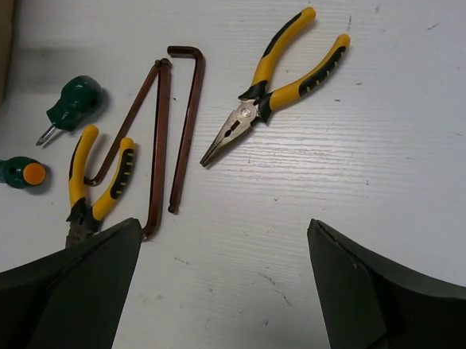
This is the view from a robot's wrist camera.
From the wrist camera's view, toward which side should the pliers at pixel (258, 103) be moved to get in line with the gripper?
Answer: Left
Tell me: left or right, which way does the green-handled screwdriver at pixel (80, 100) have to move in this photo to be in line with the gripper?
Answer: Right
Will moving the gripper forward by 10 cm overshoot the green-handled screwdriver at pixel (80, 100) at the fingertips?
Answer: No
